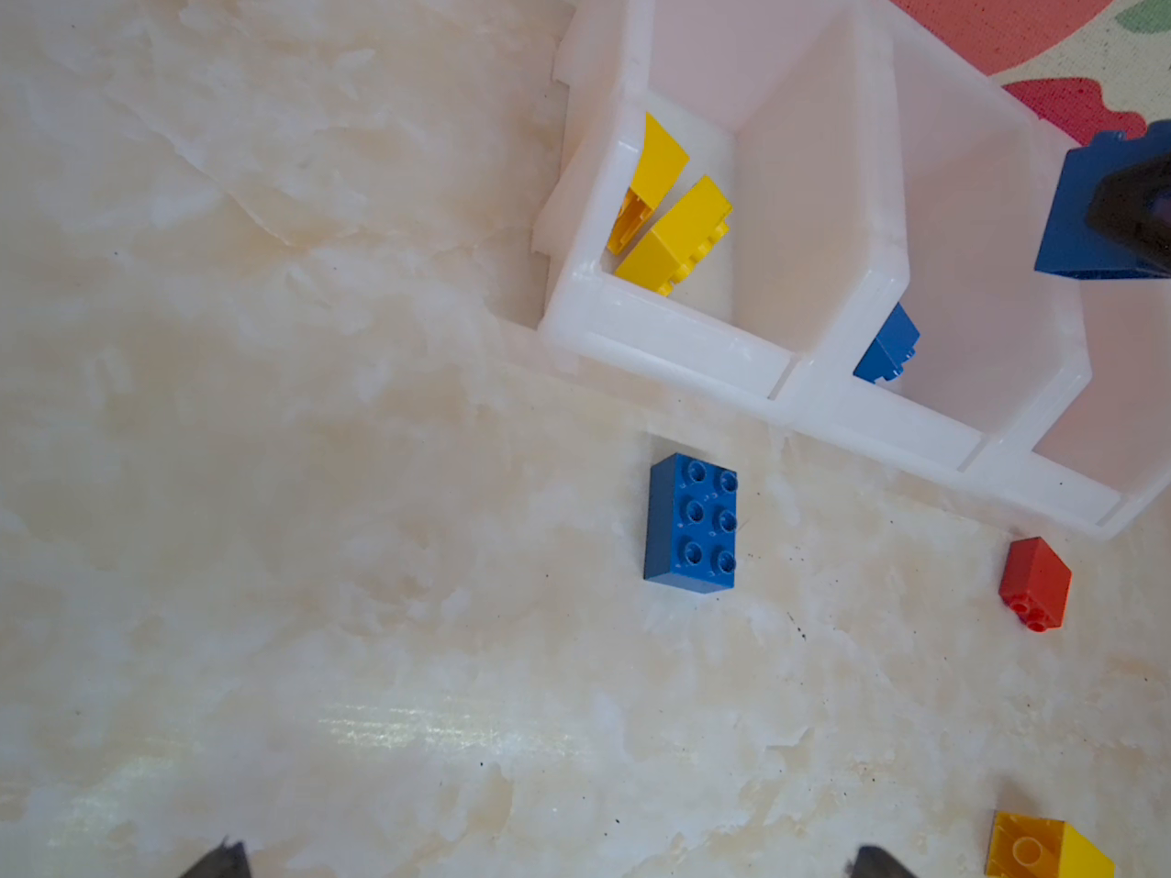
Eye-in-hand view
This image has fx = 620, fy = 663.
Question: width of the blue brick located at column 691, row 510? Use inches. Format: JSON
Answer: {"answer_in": 1.5}

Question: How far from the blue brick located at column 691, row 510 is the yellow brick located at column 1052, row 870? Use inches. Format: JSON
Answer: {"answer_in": 9.2}

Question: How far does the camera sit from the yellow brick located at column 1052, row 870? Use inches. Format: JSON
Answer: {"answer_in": 11.0}

